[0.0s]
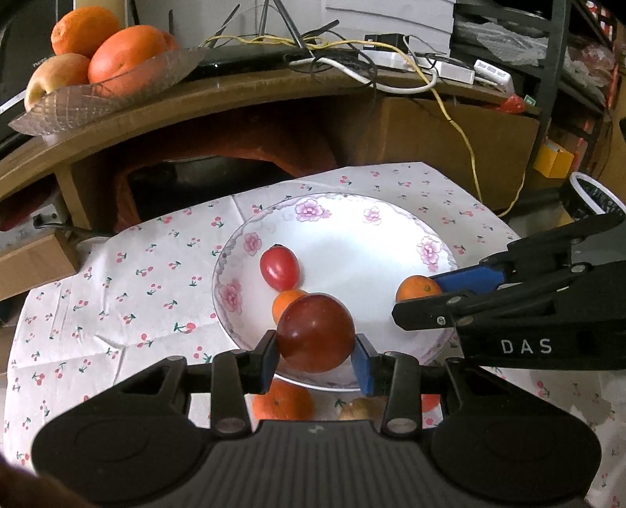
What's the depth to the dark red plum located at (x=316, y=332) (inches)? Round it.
5 inches
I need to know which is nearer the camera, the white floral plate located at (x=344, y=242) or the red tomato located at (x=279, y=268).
the red tomato
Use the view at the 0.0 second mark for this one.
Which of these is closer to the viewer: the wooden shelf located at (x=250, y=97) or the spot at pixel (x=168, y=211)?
the wooden shelf located at (x=250, y=97)
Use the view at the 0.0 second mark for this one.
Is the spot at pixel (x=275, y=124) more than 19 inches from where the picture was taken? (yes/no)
no
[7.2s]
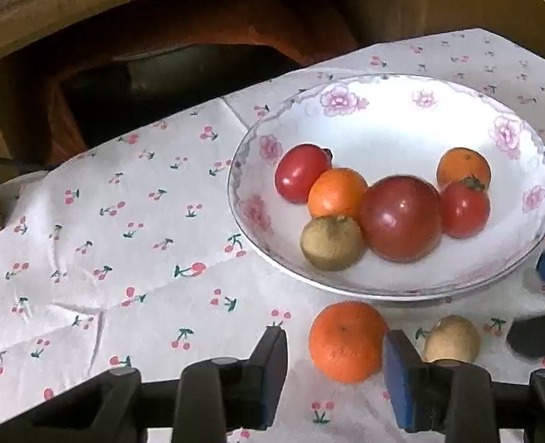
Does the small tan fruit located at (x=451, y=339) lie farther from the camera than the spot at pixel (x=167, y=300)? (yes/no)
no
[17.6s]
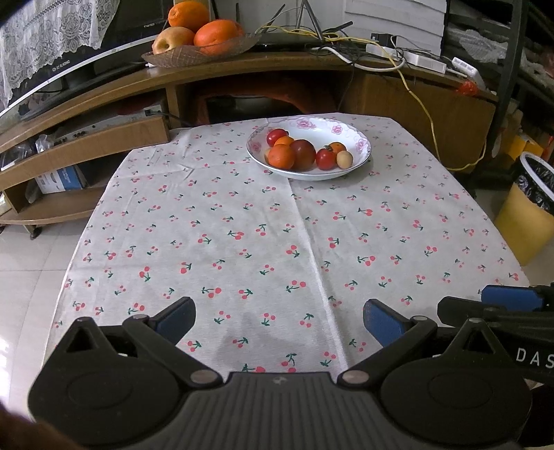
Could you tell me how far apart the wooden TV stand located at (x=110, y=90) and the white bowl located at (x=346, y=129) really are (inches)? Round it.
18 inches
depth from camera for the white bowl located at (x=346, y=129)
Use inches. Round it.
15 inches
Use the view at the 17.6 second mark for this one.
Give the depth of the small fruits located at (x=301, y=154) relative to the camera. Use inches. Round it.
13 inches
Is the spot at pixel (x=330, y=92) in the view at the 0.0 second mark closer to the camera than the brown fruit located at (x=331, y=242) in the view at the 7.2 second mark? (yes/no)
no
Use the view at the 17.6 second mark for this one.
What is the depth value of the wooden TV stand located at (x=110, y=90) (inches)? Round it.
14 inches
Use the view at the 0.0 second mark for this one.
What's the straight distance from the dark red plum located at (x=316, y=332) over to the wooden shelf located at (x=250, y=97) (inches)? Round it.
10 inches
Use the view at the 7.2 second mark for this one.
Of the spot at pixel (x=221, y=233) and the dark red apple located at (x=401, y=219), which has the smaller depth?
the dark red apple located at (x=401, y=219)
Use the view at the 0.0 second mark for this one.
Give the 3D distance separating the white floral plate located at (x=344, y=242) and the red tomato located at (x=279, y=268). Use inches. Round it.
3 inches
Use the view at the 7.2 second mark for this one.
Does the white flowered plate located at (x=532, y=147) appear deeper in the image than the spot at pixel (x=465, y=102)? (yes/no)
no
